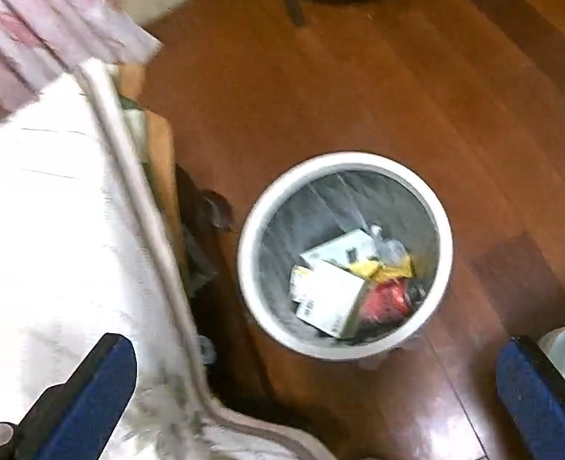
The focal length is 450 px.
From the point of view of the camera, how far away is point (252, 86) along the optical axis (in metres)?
1.03

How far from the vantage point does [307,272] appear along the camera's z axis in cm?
63.3

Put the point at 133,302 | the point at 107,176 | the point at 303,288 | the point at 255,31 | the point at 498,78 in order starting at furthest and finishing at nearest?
the point at 255,31 → the point at 498,78 → the point at 303,288 → the point at 107,176 → the point at 133,302

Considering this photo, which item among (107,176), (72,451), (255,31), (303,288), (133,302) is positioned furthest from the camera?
(255,31)

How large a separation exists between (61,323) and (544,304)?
684 millimetres

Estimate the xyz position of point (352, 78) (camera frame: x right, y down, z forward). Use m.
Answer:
(0.150, -0.327, 0.937)

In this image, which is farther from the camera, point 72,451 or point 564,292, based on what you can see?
point 564,292

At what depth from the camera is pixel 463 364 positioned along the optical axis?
0.66 m

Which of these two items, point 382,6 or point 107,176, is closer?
point 107,176

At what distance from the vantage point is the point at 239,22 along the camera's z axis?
1.14 metres

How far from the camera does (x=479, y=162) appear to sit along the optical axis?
2.526 feet

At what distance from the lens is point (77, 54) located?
110.7 centimetres

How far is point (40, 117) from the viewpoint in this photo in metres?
0.53

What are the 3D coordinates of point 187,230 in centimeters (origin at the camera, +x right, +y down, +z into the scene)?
(-18.1, 0.1, 84.9)

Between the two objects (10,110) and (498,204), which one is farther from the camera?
(10,110)

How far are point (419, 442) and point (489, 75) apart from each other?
717 millimetres

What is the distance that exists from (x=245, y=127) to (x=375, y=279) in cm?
52.3

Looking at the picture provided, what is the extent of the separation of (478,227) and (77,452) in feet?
2.47

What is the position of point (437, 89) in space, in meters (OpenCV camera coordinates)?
(0.315, -0.285, 0.854)

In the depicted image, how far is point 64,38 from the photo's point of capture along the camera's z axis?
105.0cm

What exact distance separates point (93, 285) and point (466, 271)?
1.890ft

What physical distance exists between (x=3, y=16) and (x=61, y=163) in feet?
2.56

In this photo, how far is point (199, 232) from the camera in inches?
34.23
